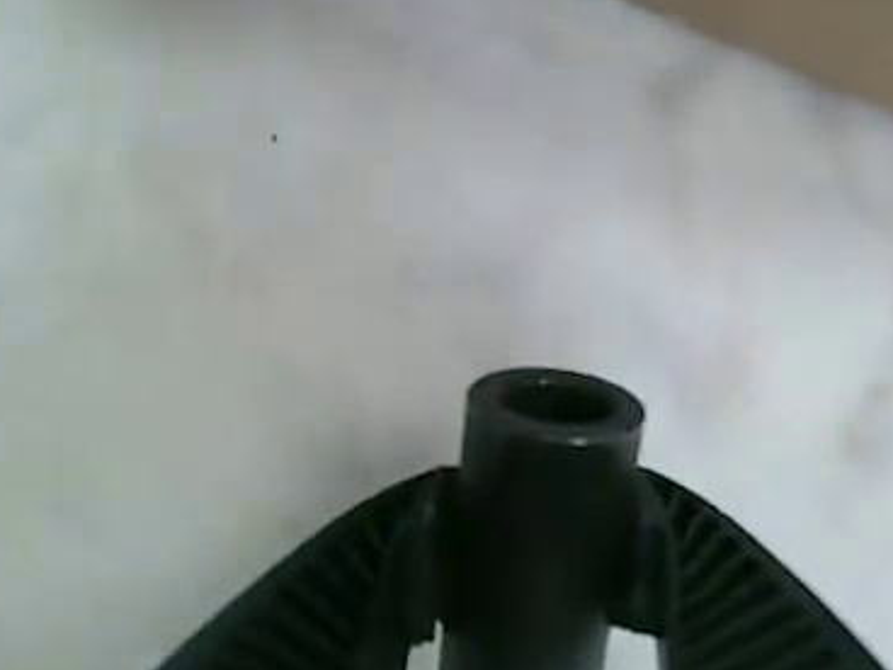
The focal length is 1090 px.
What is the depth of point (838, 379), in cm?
14.1
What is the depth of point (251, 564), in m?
0.144
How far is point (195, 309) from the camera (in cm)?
14.4
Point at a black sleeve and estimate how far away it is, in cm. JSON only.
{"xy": [544, 494], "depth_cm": 10.9}
